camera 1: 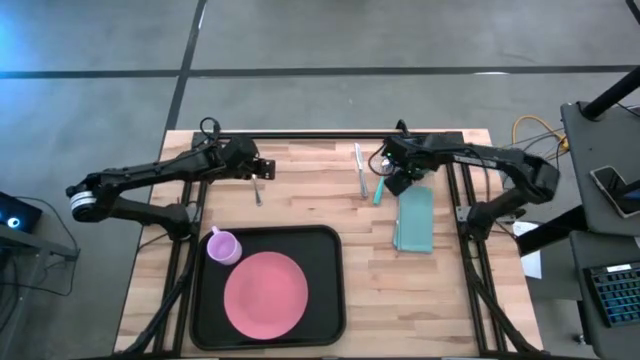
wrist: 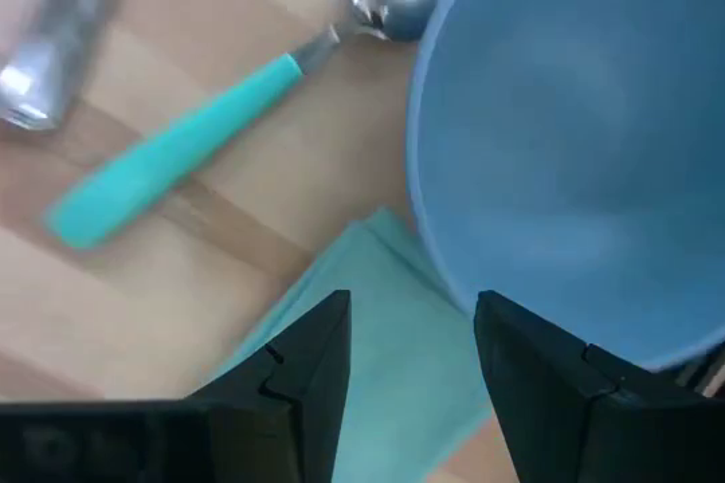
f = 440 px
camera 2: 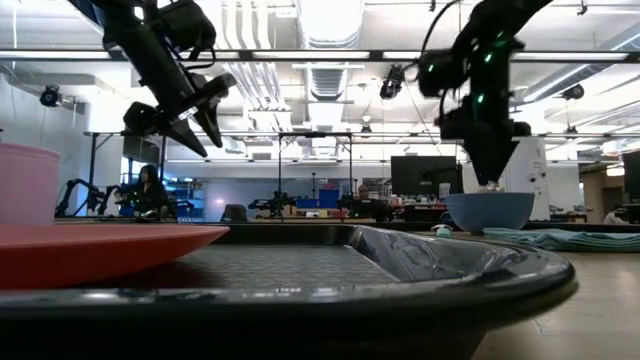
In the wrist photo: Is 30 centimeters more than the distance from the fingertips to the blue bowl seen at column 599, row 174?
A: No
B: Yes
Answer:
B
